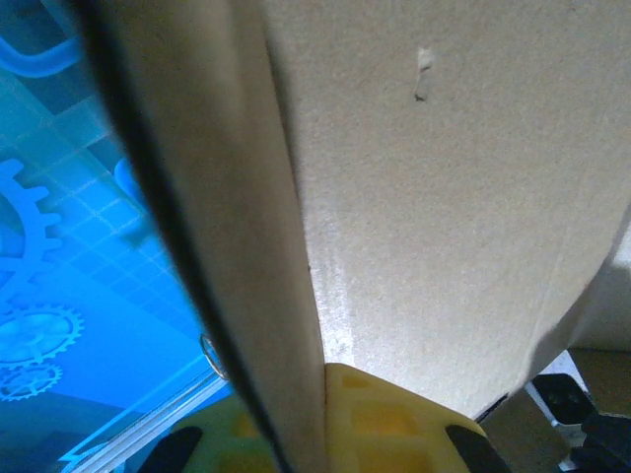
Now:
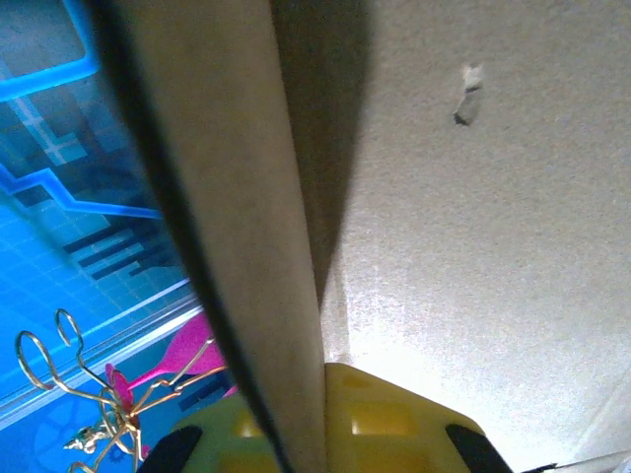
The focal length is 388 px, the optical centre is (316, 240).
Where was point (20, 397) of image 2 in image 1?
[177, 400]
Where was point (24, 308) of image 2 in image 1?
[175, 323]
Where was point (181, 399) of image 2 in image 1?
hidden
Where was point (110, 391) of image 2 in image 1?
hidden
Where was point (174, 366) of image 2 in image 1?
hidden
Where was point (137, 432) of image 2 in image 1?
hidden
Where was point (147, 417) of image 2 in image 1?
hidden
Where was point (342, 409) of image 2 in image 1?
on the gripper
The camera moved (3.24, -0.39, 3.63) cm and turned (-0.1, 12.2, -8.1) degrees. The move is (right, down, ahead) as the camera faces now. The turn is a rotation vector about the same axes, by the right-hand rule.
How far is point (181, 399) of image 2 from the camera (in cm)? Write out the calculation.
In image 1: hidden, so can't triangulate
Estimated depth ≈ 74.2 cm
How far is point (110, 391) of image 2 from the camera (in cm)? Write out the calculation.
In image 1: hidden, so can't triangulate
Estimated depth ≈ 37.4 cm
